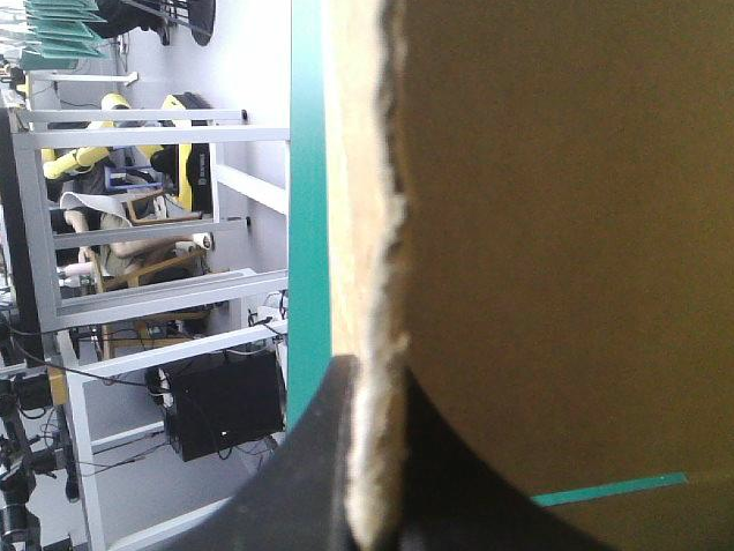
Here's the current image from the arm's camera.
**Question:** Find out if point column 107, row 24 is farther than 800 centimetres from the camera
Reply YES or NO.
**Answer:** NO.

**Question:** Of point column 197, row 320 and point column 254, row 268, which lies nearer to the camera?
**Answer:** Point column 254, row 268 is nearer.

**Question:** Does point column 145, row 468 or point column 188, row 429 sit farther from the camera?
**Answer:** Point column 145, row 468 is further away.

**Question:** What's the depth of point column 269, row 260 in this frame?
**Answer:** Looks like 312 centimetres.

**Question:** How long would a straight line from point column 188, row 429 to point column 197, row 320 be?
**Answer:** roughly 180 centimetres

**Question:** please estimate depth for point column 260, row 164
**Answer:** Depth: 298 centimetres.

